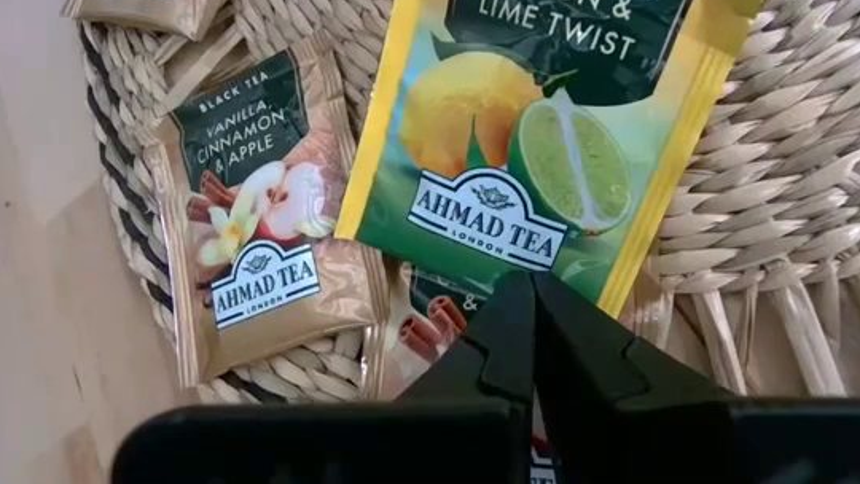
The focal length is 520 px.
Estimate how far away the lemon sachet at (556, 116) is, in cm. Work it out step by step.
True size ≈ 6.1 cm
Opposite edges: (379, 65), (691, 156)
Size in the image = sqrt((691 - 379)^2 + (156 - 65)^2) = 325 px
Depth = focal length * true size / size in the image = 520 * 6.1 / 325 = 9.8 cm
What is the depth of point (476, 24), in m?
0.098
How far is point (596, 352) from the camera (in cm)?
7.0
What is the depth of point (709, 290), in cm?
8.5
